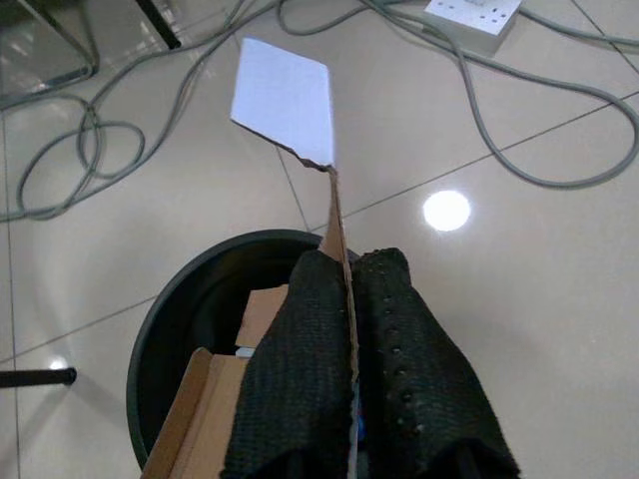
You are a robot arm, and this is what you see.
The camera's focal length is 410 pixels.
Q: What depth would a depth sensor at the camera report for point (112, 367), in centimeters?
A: Point (112, 367) sits about 59.5cm away.
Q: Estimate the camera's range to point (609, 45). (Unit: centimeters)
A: Roughly 59.5cm.
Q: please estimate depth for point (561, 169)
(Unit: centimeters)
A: Looks like 54.9cm.
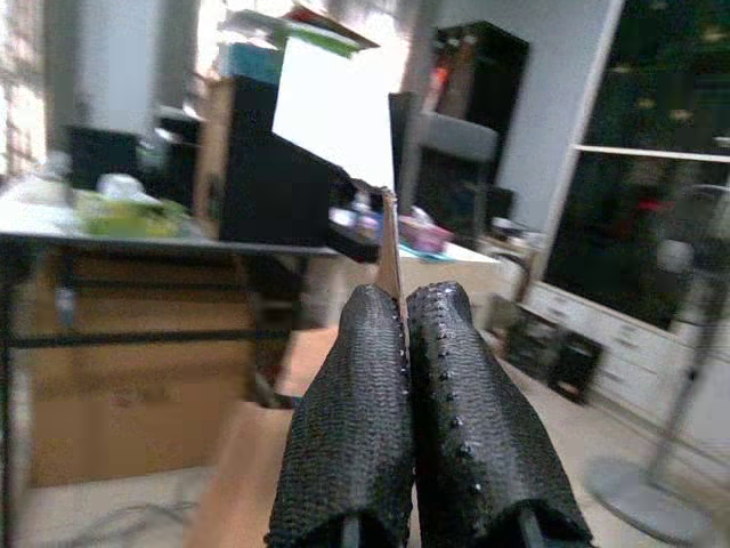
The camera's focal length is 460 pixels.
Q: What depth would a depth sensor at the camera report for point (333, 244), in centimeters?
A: Point (333, 244) sits about 107.1cm away.
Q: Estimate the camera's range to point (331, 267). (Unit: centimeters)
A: Roughly 110.1cm.
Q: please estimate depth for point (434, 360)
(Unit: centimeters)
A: Looks like 7.0cm.
